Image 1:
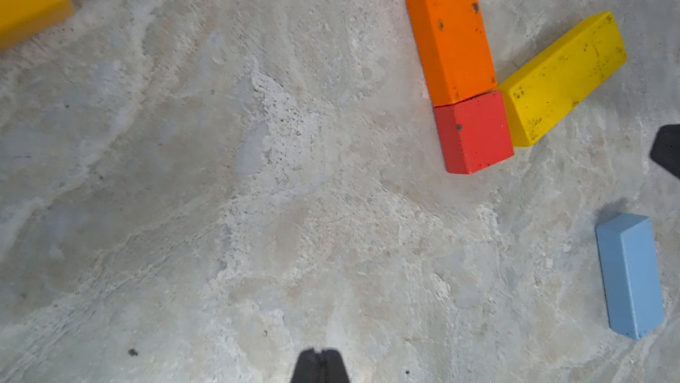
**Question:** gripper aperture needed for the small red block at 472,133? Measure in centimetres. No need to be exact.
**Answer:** 3 centimetres

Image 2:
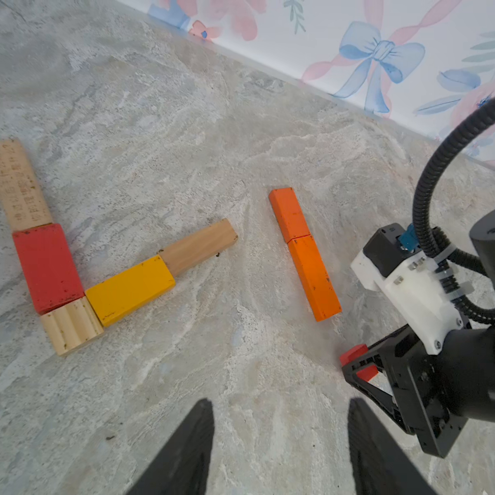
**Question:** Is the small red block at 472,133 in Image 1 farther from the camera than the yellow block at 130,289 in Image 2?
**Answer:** no

